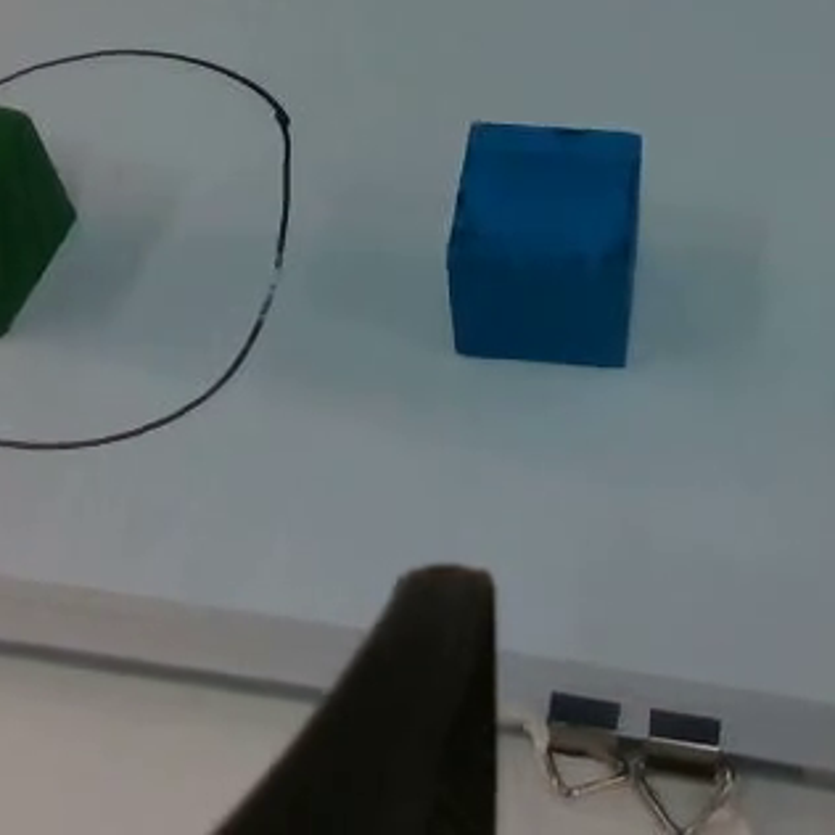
The breadth of the blue cube at [550, 194] is about 2.0 inches.
From the lens, the blue cube at [550, 194] is about 17.5 inches away.
